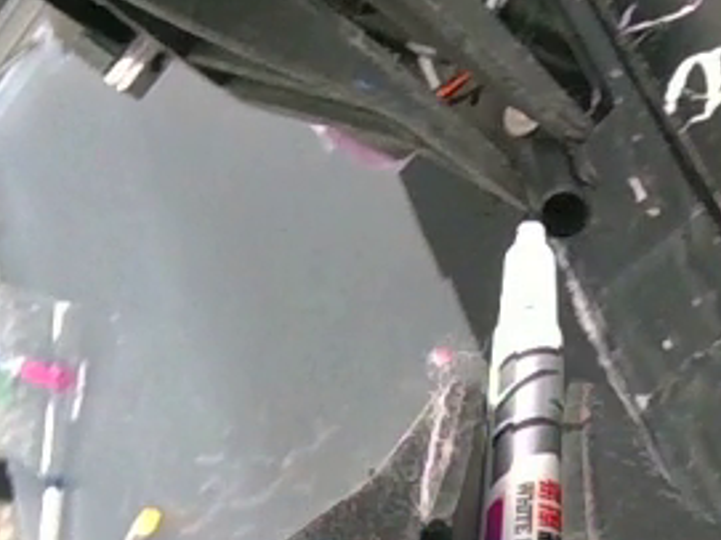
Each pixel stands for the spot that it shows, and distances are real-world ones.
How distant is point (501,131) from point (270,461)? 37.8 cm
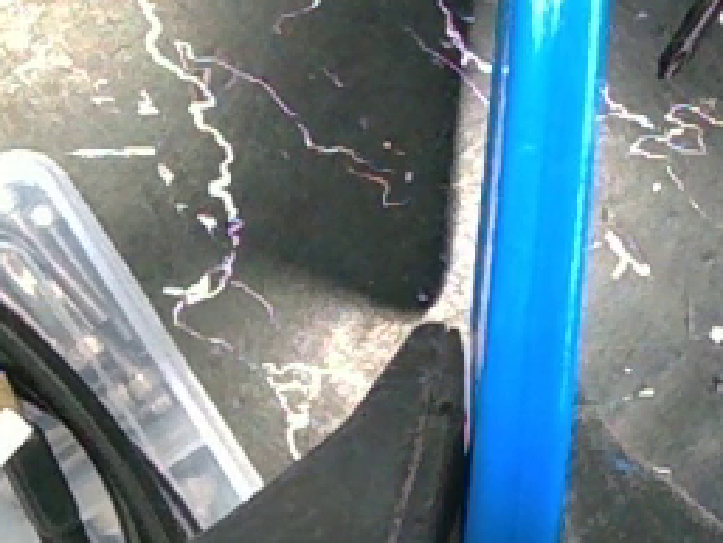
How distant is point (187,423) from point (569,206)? 18.1 cm
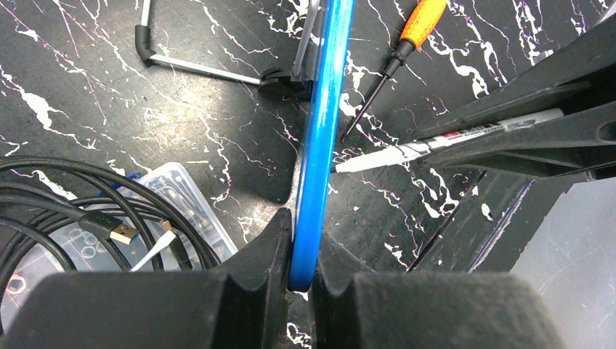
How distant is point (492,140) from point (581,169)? 5.7 cm
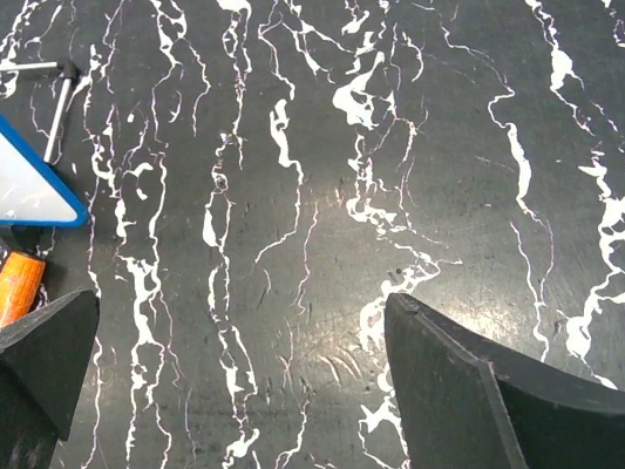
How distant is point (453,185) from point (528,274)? 6.7 cm
